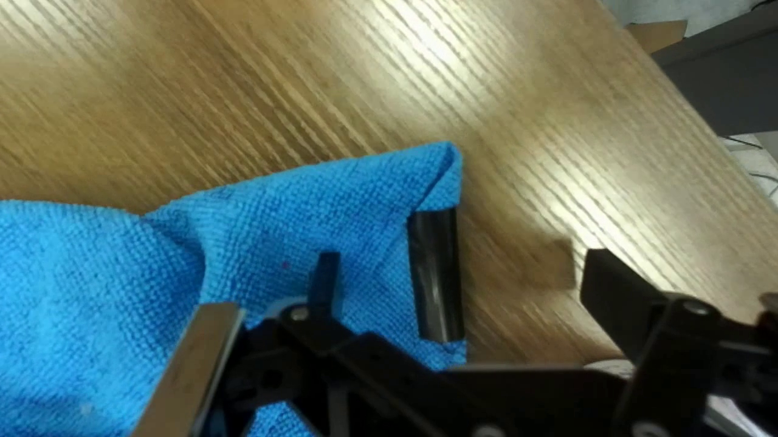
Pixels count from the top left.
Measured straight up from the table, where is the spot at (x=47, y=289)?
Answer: around 2.3 centimeters
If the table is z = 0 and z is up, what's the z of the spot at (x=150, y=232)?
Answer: around 2.2 centimeters
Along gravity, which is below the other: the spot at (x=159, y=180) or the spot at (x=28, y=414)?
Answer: the spot at (x=159, y=180)
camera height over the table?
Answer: around 16.3 centimeters
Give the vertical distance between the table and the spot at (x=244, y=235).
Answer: around 2.2 centimeters
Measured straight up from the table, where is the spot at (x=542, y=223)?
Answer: around 0.0 centimeters
